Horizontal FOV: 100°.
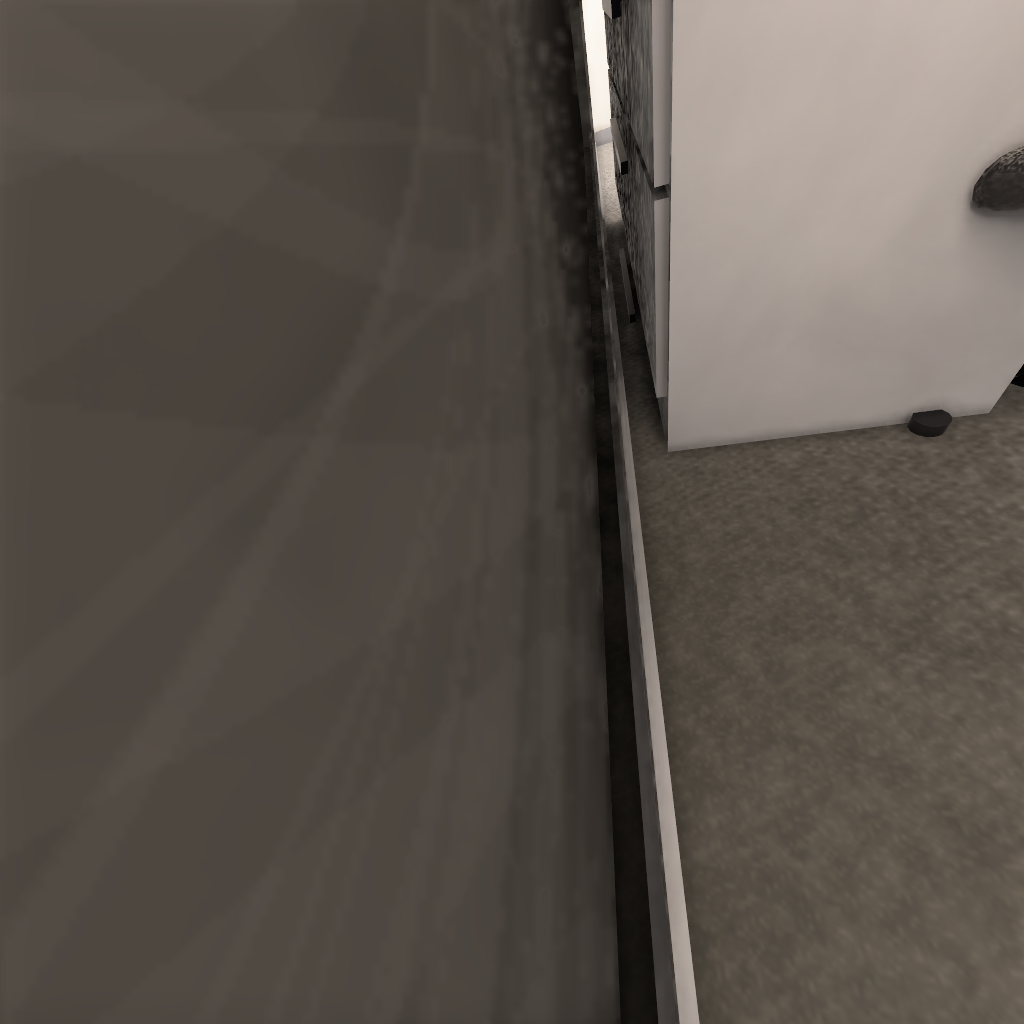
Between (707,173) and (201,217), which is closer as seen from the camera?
(201,217)

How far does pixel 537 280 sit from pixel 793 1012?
3.038ft

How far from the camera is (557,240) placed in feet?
2.311

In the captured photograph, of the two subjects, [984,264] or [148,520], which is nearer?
[148,520]

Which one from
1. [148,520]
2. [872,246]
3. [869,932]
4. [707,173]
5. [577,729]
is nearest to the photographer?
[148,520]

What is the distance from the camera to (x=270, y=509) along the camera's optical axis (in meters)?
0.087

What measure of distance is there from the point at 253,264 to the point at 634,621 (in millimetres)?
807

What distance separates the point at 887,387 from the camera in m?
0.960

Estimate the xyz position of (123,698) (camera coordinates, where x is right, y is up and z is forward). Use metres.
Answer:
(-0.054, -0.026, 0.060)

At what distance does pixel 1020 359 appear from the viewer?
34.82 inches

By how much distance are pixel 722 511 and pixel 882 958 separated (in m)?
0.731

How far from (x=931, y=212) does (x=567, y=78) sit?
1594 mm

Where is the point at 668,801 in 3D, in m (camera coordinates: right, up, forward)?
(0.226, -0.419, 0.619)

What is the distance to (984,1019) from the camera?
49.1 cm

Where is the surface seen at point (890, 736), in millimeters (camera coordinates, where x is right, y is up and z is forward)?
(592, -351, 670)

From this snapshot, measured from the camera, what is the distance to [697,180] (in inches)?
27.88

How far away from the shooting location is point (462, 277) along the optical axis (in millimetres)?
218

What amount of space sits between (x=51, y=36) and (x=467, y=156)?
0.237 meters

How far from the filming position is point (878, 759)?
65.7 cm

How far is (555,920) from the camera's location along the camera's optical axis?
0.280m

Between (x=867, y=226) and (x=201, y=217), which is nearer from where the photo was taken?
(x=201, y=217)

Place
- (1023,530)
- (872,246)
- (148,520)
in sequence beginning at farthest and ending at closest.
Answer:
1. (1023,530)
2. (872,246)
3. (148,520)

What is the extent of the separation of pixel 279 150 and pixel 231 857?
0.145 meters
